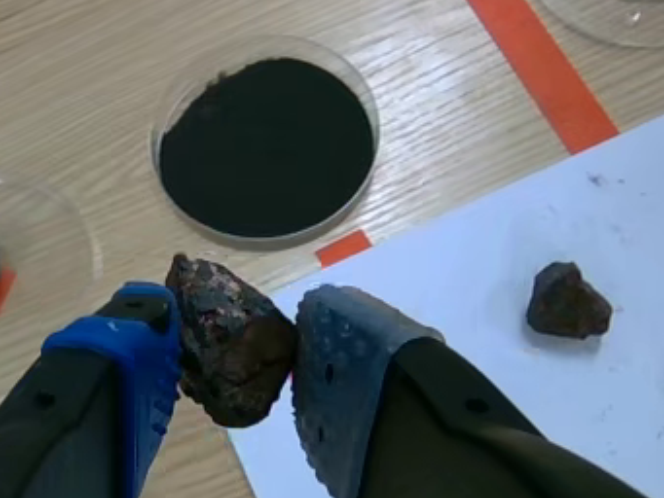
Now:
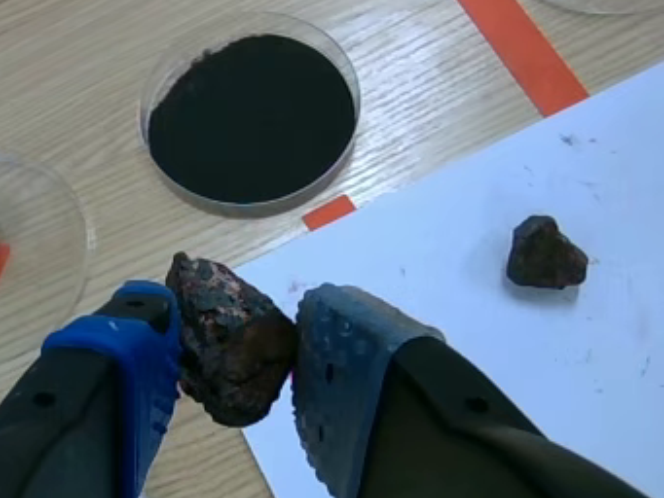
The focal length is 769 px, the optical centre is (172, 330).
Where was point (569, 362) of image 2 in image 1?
[587, 415]
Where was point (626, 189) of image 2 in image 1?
[654, 234]
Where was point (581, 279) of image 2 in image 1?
[604, 328]
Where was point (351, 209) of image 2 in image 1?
[367, 245]
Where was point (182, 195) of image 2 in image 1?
[191, 225]
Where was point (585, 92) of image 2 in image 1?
[614, 129]
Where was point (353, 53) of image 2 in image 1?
[373, 80]
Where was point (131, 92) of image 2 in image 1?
[143, 114]
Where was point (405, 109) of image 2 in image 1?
[427, 142]
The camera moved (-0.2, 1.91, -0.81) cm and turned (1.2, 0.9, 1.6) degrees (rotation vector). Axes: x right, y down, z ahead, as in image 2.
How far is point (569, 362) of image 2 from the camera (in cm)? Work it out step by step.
Match in image 1: (587, 415)
Lens distortion: small
Without the rotation = (587, 415) rotated by (-1.2, -0.9, -1.6) degrees = (575, 419)
Disparity in y = 419 − 362 = 57 px
Pixels from centre = 419 − 330 = 89 px
Depth = (focal length × move down − pixels from centre × move ahead) ÷ disparity = (769 × 1.91 − 89 × (-0.81)) ÷ 57 = (1468.79 − (-72.09)) ÷ 57 = 1540.88 ÷ 57 = 27.0 cm
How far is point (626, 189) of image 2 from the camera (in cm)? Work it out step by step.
Match in image 1: (654, 234)
Lens distortion: small
Without the rotation = (654, 234) rotated by (-1.2, -0.9, -1.6) degrees = (634, 238)
Disparity in y = 238 − 189 = 49 px
Pixels from centre = 238 − 330 = -92 px
Depth = (focal length × move down − pixels from centre × move ahead) ÷ disparity = (769 × 1.91 − (-92) × (-0.81)) ÷ 49 = (1468.79 − 74.52) ÷ 49 = 1394.27 ÷ 49 = 28.5 cm
